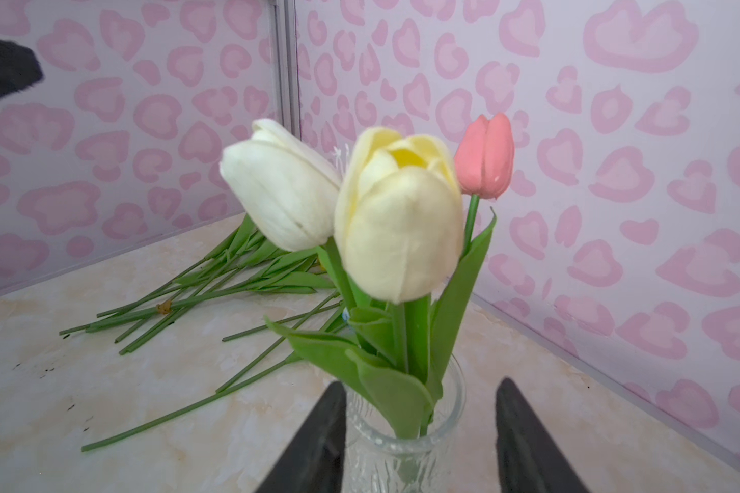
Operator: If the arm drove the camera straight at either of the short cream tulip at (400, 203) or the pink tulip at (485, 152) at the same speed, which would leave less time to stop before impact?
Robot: the short cream tulip
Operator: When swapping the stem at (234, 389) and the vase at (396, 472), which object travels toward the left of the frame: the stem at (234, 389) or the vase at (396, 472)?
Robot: the vase
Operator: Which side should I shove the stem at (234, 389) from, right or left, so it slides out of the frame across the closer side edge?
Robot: right
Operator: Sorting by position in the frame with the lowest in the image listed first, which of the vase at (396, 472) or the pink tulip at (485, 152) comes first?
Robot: the vase
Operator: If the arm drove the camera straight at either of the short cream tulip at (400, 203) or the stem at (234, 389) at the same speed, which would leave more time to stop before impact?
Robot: the stem
